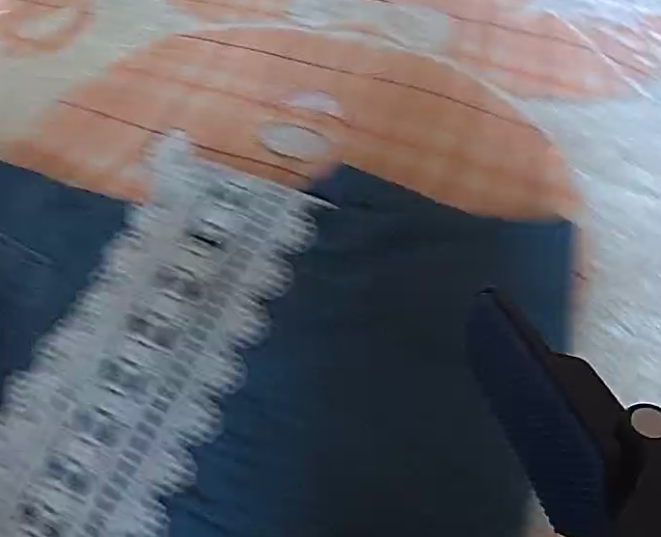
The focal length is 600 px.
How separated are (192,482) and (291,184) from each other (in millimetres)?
146

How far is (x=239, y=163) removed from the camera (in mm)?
285

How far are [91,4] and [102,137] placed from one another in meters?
0.155

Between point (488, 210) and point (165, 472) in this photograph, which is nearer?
point (165, 472)

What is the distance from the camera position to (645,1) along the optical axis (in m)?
0.351

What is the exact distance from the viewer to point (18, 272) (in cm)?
23.3

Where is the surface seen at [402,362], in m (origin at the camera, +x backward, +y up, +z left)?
(-0.209, -0.034, -0.026)

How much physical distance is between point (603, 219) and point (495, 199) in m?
0.053

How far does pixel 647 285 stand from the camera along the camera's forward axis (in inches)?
9.02

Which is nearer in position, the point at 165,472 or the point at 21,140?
the point at 165,472

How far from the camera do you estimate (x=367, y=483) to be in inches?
7.33

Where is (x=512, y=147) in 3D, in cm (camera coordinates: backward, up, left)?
(-28.2, 5.6, -9.2)

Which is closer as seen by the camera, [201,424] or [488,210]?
[201,424]

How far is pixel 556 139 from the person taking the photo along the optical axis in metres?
0.283

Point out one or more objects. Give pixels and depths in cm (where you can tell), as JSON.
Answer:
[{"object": "pants", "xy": [365, 386], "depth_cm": 20.5}, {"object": "lace band", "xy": [142, 386]}]

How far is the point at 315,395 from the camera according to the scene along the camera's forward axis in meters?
0.204

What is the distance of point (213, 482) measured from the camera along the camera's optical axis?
7.36 inches
